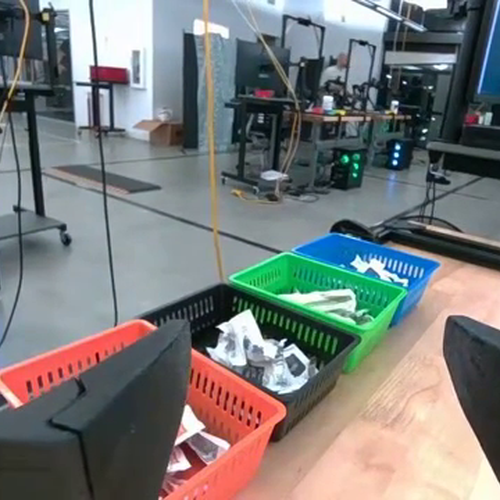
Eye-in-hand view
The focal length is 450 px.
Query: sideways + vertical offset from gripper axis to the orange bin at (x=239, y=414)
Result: left 3.2 centimetres, then down 14.0 centimetres
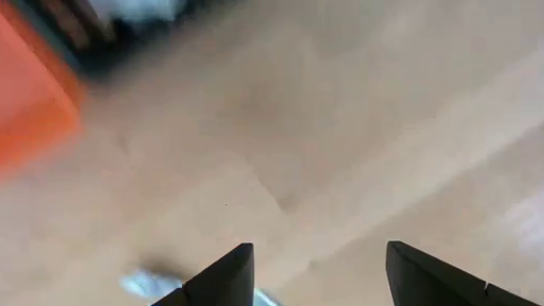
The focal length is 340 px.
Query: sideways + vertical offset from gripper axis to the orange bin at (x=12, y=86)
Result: left 11.0 centimetres, then up 5.0 centimetres
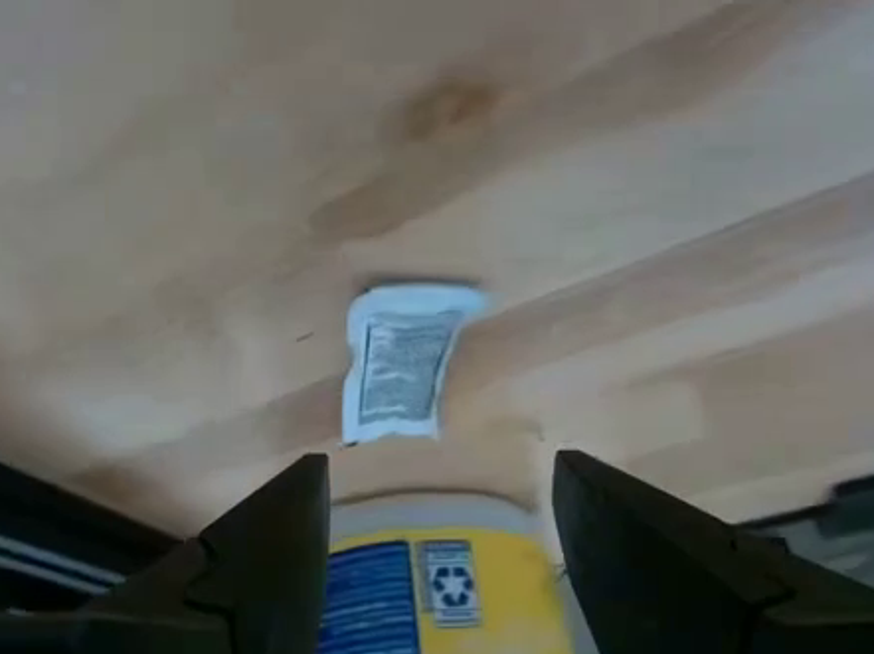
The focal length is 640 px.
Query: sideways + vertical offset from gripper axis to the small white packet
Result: left 0.4 centimetres, then up 1.5 centimetres
